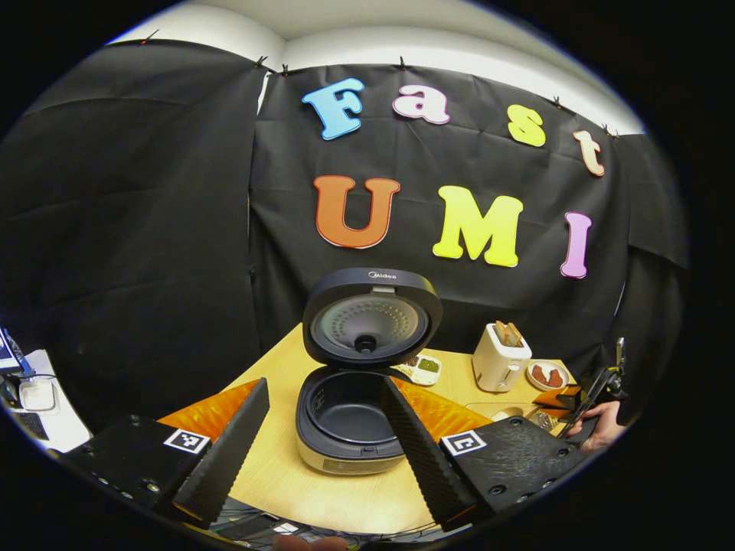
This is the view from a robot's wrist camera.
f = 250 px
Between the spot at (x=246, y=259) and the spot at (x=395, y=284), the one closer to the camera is the spot at (x=395, y=284).
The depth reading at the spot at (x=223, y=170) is 690 millimeters.
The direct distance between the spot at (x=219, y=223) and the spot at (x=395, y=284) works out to 733 millimeters.
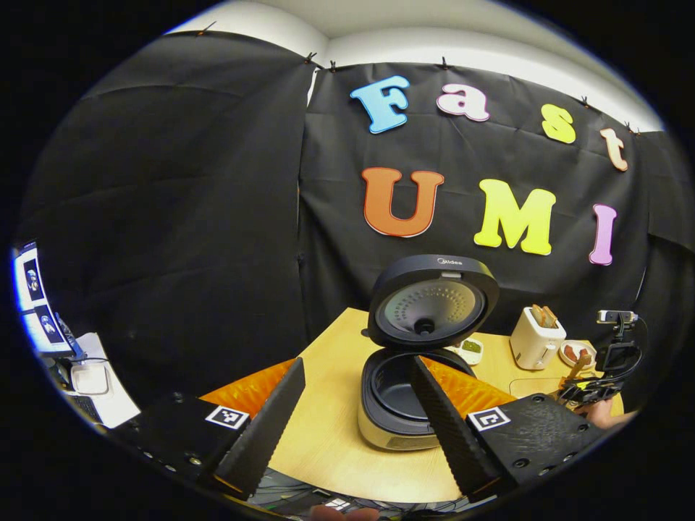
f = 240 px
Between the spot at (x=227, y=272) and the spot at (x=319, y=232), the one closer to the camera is the spot at (x=227, y=272).
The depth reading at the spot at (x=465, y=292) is 335 millimeters.
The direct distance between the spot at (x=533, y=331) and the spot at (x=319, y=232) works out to 893 millimeters.
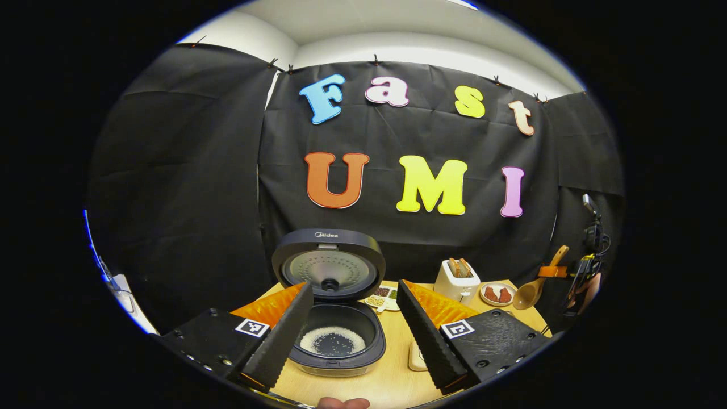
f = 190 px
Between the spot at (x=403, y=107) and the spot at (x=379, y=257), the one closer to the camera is the spot at (x=379, y=257).
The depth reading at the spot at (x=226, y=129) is 590 millimeters.
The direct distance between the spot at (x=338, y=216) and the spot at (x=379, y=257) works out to 581 millimeters.
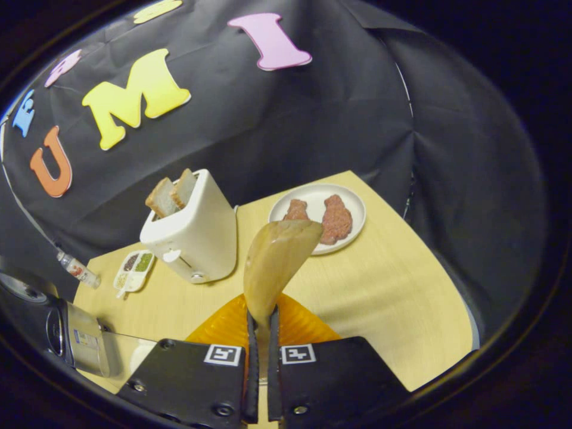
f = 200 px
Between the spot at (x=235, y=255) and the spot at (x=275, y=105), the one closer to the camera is the spot at (x=235, y=255).
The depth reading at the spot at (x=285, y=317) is 103 millimeters.
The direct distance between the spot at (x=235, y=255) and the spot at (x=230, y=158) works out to 352 millimeters.
